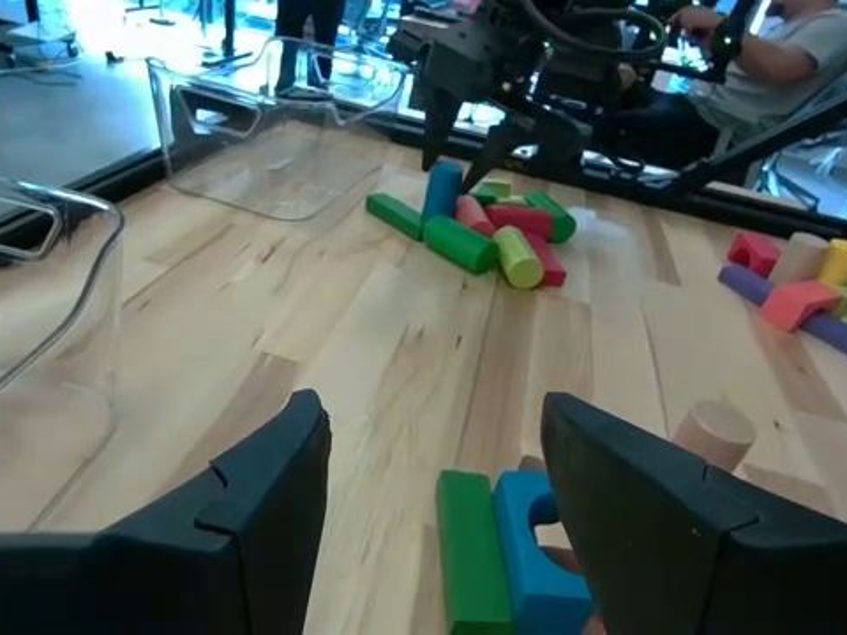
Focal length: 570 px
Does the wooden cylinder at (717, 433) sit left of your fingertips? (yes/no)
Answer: no
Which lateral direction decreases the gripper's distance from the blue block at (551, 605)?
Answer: right
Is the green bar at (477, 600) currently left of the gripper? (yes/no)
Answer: no
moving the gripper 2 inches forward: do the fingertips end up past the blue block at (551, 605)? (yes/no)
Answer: no
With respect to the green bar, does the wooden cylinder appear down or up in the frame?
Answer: up
